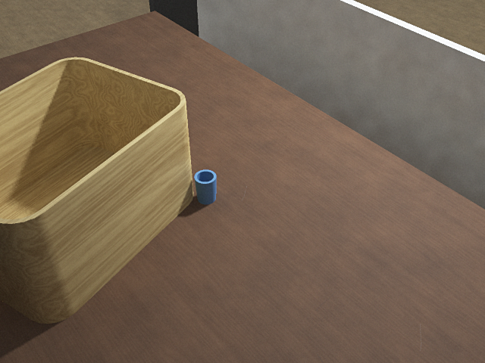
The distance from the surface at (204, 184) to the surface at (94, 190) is 243 mm.
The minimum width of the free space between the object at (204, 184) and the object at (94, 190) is 6 mm.
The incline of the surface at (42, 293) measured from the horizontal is 90 degrees.
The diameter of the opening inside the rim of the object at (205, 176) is 29 mm.
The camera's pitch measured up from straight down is 50 degrees.
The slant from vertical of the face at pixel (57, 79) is 0 degrees.
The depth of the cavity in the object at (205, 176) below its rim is 47 mm.
